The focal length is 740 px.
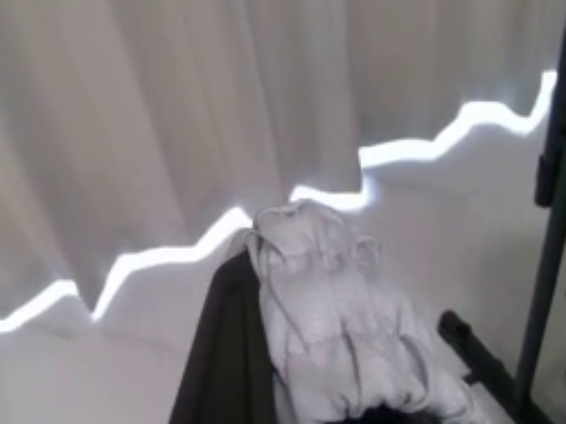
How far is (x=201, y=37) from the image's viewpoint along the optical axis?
129.7 cm

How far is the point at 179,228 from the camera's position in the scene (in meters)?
1.498

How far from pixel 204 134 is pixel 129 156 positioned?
15.1cm

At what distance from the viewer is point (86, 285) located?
1433 mm

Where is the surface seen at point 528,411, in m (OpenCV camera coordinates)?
(0.377, 0.309, 1.137)

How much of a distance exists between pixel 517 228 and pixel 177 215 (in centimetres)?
67.0

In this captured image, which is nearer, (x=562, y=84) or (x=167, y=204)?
(x=562, y=84)

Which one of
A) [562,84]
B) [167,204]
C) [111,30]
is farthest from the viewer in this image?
[167,204]

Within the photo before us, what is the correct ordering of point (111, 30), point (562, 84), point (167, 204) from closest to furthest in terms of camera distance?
point (562, 84)
point (111, 30)
point (167, 204)

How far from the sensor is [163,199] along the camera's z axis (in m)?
1.441

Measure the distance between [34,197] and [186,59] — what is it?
0.363m

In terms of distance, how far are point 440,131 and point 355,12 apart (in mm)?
394

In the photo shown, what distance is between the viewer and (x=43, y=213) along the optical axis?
4.304ft

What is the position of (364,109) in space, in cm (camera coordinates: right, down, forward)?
(16.6, -20.9, 157.4)

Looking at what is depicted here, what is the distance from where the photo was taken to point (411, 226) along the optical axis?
1522 millimetres

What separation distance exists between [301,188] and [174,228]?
11.08 inches

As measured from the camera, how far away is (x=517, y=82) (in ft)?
5.563

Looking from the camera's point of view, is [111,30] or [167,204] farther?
[167,204]

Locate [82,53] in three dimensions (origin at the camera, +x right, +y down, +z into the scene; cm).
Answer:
(-33.2, -26.2, 121.6)

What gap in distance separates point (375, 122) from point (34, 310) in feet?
2.684

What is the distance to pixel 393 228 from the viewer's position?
152.1cm

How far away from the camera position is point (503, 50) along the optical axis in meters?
1.638
